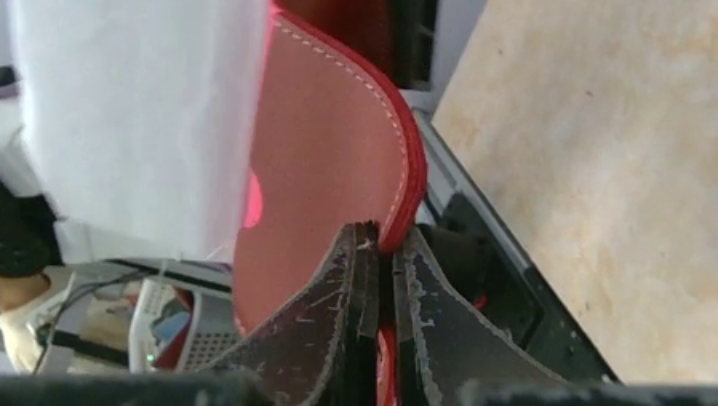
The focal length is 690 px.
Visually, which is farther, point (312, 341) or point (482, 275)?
point (482, 275)

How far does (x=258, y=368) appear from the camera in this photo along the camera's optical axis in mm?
78

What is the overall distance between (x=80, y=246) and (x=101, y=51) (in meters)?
0.384

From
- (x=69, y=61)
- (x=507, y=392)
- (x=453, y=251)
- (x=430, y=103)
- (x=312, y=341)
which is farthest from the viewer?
(x=430, y=103)

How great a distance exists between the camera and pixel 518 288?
53.3 cm

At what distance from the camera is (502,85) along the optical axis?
2.166 ft

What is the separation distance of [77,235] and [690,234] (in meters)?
0.408

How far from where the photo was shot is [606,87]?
50.5cm

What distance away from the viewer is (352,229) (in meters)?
0.138

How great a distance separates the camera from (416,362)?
0.262 feet

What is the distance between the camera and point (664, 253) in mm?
413

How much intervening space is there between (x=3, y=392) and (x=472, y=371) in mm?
51

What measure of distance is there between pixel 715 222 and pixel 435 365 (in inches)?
14.18

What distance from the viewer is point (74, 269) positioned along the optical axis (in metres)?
0.850

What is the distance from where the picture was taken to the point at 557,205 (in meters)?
0.527

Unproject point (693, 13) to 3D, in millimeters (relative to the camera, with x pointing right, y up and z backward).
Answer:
(222, 125, -435)

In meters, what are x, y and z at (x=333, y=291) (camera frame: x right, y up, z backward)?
(-0.004, -0.013, -0.105)

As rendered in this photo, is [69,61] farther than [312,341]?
Yes

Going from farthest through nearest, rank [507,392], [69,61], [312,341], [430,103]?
[430,103], [69,61], [312,341], [507,392]

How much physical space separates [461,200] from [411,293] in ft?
1.850

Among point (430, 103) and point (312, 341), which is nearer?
point (312, 341)

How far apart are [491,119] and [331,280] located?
0.575 meters

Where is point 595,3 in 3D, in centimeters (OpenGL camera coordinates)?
(19.5, 16.4, -54.6)
